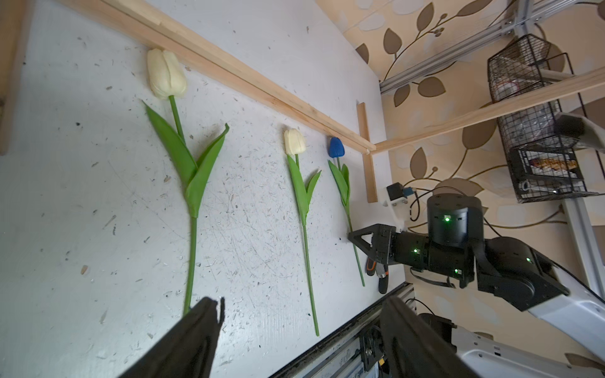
To line the gripper up with the blue tulip, it needs to move 8 centimeters to the right.
The range from the camera to the blue tulip is 45 centimeters.
